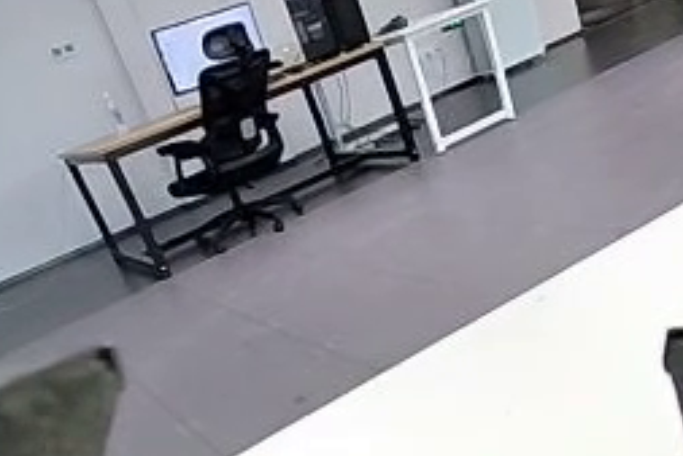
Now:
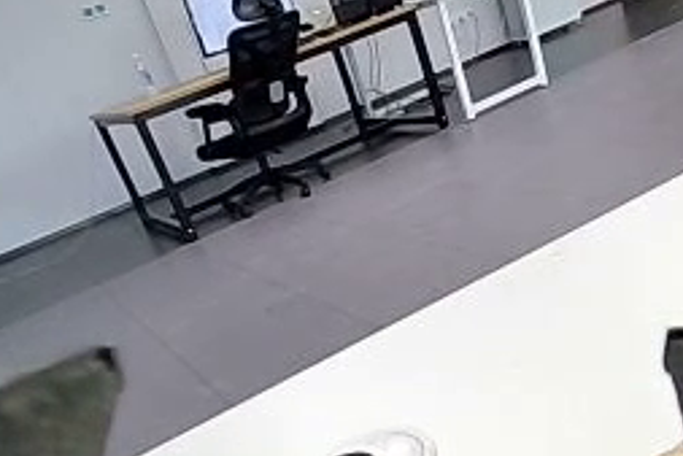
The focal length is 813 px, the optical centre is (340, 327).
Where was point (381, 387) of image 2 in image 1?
[376, 437]
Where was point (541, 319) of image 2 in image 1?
[529, 366]
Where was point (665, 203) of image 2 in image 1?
[642, 247]
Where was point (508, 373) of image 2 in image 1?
[501, 422]
